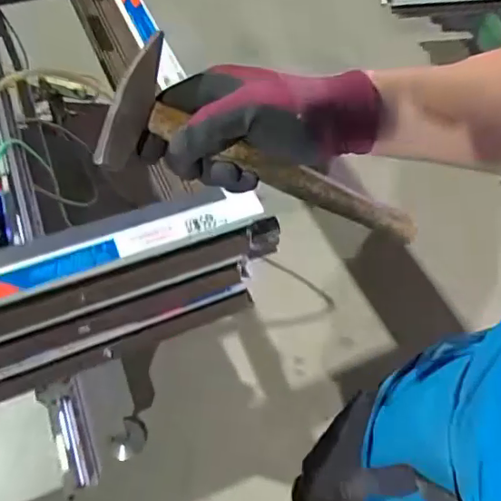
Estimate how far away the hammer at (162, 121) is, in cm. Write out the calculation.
Opposite edges: (145, 47), (410, 242)
True size across the line of sight ≈ 27.1 cm
Apparent size = √((410 - 145)² + (242 - 47)²) = 329 px
Focal length ≈ 530 px
Distance = focal length · true size / apparent size = 530 · 27.1 / 329 = 43.7 cm
